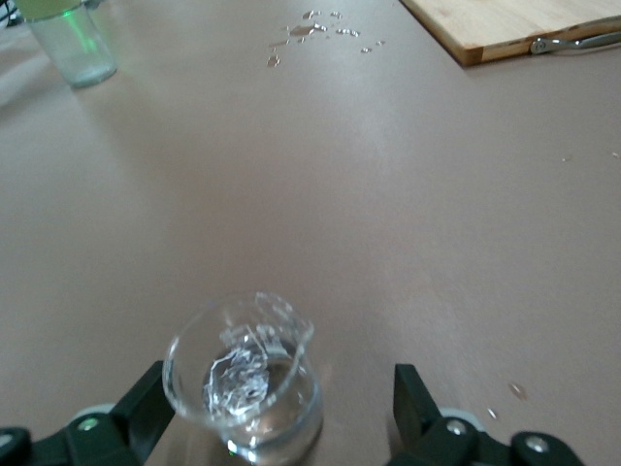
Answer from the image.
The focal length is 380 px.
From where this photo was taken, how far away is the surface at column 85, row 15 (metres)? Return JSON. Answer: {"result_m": 0.476}
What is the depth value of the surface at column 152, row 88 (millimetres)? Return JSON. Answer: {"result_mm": 456}
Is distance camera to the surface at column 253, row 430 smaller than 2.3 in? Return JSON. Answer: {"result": false}
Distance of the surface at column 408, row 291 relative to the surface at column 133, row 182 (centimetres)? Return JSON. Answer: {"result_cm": 24.6}
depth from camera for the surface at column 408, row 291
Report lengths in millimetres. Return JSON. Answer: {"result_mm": 197}
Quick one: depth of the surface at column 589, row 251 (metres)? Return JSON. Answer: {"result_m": 0.193}
